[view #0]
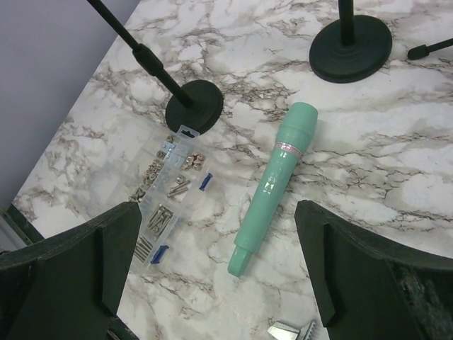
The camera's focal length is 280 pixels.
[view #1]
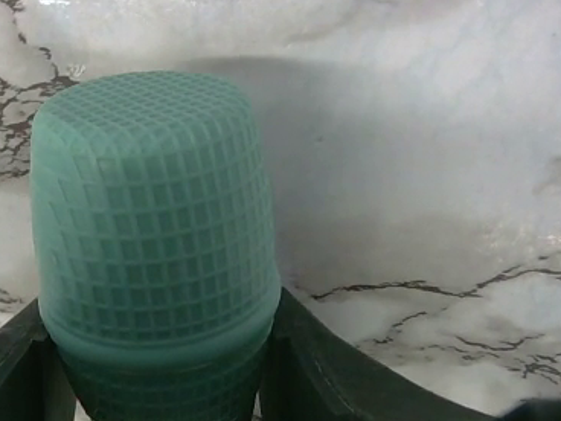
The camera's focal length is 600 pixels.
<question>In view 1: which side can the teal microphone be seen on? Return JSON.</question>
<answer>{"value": "left"}</answer>
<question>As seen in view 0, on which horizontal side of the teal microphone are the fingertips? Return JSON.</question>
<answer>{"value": "left"}</answer>
